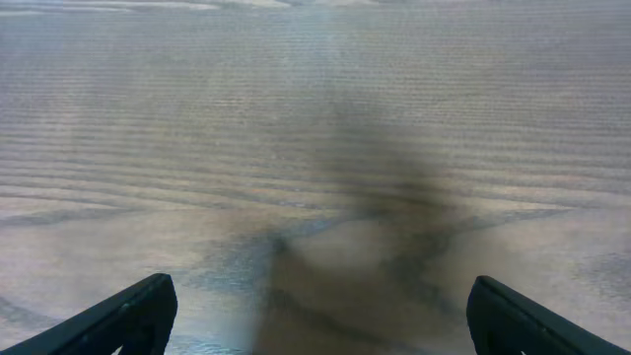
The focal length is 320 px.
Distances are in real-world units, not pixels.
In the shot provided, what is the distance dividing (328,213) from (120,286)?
0.403 feet

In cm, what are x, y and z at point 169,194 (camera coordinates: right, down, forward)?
(-9.3, 1.0, 19.8)

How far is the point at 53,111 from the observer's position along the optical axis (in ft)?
0.759

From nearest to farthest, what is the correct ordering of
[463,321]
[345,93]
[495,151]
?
[463,321], [495,151], [345,93]

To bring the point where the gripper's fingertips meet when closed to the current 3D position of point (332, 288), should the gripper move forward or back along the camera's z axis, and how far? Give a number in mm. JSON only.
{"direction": "forward", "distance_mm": 74}

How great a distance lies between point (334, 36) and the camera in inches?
9.78

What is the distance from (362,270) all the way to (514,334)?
0.103 m

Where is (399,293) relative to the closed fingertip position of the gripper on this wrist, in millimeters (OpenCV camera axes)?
(44, 26, 72)

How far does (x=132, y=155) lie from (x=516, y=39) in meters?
0.287

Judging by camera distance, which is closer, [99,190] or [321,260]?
[321,260]

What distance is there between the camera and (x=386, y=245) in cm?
17.8

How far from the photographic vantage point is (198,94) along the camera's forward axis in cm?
23.1

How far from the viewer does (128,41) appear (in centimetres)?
25.9

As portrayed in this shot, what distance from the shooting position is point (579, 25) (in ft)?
0.788

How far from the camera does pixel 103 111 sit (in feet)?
0.751

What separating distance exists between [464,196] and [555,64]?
129mm

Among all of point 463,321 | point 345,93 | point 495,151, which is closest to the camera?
point 463,321

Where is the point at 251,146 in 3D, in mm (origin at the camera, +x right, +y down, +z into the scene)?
(-43, -21, 210)

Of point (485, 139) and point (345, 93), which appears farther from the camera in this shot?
point (345, 93)

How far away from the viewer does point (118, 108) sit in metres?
0.229

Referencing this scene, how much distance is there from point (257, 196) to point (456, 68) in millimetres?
167

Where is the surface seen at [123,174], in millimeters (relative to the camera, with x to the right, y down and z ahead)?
(-126, -3, 206)

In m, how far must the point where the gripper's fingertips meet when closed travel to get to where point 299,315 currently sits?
0.080

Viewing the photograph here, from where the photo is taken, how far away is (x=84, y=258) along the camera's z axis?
184mm

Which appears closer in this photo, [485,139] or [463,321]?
[463,321]

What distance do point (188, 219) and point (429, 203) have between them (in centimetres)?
14.2

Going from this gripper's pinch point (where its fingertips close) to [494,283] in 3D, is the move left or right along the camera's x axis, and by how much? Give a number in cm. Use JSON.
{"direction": "right", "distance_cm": 4.8}
